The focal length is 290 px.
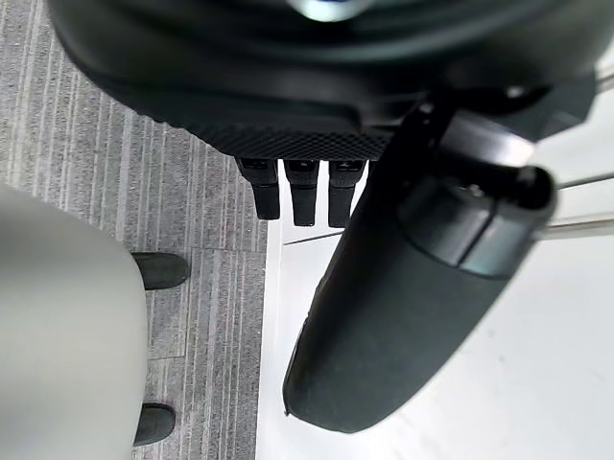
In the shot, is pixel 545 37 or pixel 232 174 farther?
pixel 232 174

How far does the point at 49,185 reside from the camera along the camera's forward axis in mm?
497

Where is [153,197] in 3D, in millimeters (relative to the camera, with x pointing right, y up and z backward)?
(-334, 92, -570)

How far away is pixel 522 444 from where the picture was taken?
163mm

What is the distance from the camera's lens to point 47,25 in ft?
1.661

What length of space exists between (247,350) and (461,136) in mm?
661

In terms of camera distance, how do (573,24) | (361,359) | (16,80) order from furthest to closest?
1. (16,80)
2. (361,359)
3. (573,24)

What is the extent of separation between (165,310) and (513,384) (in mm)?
579

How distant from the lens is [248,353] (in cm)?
63.0

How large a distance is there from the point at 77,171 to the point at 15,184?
9.2 centimetres

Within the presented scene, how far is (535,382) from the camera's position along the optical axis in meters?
0.160

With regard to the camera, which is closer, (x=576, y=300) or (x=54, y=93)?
(x=576, y=300)

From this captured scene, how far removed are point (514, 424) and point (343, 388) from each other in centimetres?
16.4

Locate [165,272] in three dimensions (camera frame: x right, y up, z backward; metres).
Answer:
(-0.297, -0.055, -0.545)

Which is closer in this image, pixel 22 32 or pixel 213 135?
pixel 213 135

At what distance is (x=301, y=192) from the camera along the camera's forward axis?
0.145 metres

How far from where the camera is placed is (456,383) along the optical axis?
20.5 centimetres

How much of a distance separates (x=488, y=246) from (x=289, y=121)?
43 millimetres

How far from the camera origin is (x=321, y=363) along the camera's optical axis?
0.218ft

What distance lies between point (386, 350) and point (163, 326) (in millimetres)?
607

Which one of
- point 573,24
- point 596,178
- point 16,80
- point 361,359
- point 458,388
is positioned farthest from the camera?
point 16,80

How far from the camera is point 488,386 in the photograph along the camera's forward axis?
7.24 inches

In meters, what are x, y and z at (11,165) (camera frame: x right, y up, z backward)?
(-0.529, 0.134, -0.474)
